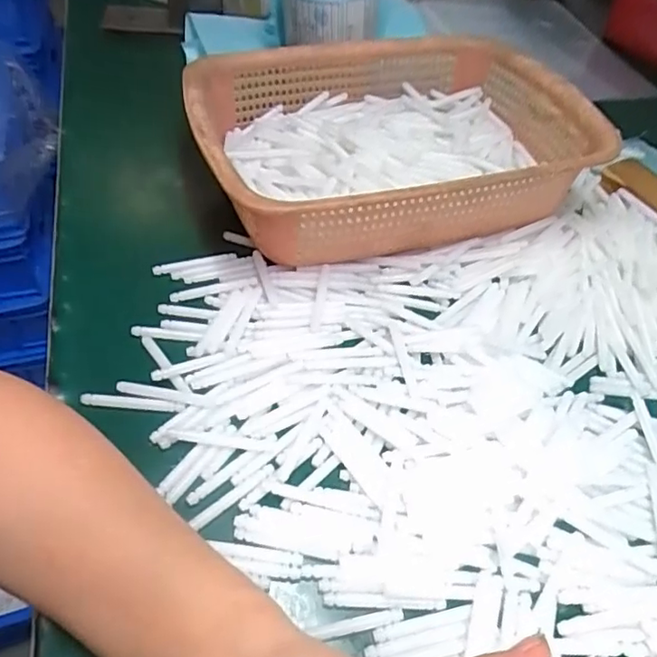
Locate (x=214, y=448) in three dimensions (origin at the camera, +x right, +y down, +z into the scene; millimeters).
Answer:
(-63, 66, 322)

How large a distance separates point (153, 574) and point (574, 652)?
7.65 inches

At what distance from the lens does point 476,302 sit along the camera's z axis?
15.95 inches

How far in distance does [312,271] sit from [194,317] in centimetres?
8.7

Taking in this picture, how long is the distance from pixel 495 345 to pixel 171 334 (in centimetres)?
20.8

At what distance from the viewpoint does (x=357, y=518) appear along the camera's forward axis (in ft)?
1.001

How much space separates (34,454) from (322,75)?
15.05 inches

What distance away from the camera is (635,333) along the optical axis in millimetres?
392

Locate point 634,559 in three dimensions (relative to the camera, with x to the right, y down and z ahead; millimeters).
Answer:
(155, 117, 296)

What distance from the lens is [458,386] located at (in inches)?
13.93

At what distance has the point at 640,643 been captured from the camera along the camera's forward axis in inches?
10.84

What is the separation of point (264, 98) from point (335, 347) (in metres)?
0.250

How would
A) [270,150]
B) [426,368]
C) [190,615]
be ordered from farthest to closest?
[270,150] → [426,368] → [190,615]

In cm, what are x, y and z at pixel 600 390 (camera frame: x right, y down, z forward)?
(17.3, 3.9, 37.3)

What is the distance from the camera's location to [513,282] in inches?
16.30

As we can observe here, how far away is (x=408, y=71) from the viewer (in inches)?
20.41

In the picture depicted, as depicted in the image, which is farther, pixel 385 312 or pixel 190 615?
pixel 385 312

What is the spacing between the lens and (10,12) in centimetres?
77.5

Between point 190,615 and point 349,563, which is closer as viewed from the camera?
point 190,615

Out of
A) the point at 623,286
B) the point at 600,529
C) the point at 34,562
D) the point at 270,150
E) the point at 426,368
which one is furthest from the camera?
the point at 270,150

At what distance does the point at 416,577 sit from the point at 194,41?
541 mm

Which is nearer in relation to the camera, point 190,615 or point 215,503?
point 190,615

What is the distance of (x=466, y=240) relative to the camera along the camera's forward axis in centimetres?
43.1
